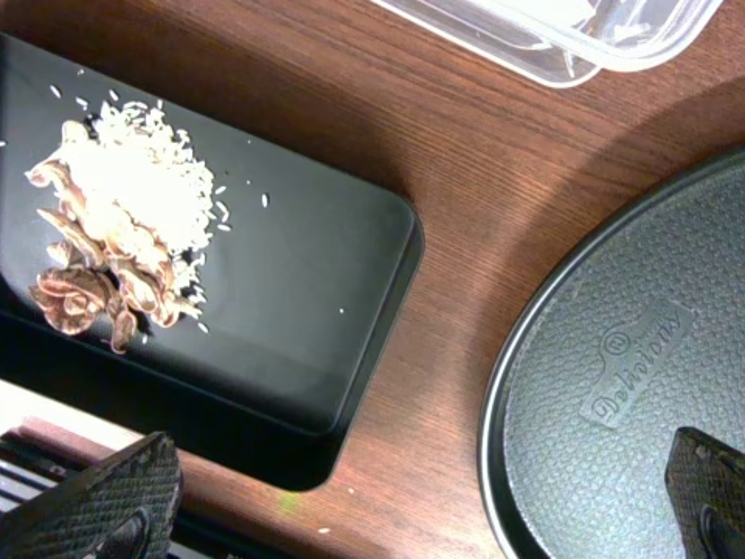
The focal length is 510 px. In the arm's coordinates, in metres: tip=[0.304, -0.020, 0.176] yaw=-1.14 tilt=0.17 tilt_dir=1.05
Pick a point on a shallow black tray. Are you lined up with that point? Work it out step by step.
Shallow black tray: pixel (304, 295)
Where the gripper would land: (461, 236)
Offset right in the image ≈ -0.089 m
Offset up in the image ≈ -0.037 m
Image right, in the arm's axes = (cos(yaw), sin(yaw)) = (cos(-1.14), sin(-1.14)) = (0.418, -0.909)
Image up, in the arm's axes = (-sin(yaw), cos(yaw)) = (0.909, 0.418)
Move = offset right × image right + offset up × image up = -0.089 × (0.418, -0.909) + (-0.037) × (0.909, 0.418) = (-0.071, 0.065) m
Target = tip + move = (0.304, -0.020) + (-0.071, 0.065) = (0.233, 0.045) m
Distance to move = √((-0.071)² + 0.065²) = 0.096 m
Lined up (within 0.02 m)? 0.096 ≥ 0.02, so no
